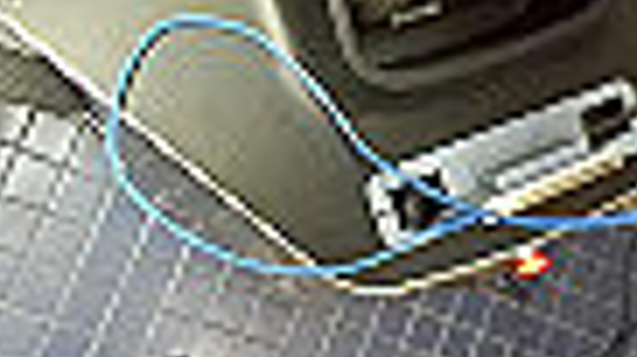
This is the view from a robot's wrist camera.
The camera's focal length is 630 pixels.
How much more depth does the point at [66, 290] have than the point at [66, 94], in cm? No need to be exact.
around 23 cm
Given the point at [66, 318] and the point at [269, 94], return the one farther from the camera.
the point at [66, 318]
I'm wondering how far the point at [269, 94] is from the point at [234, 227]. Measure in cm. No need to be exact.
around 28 cm
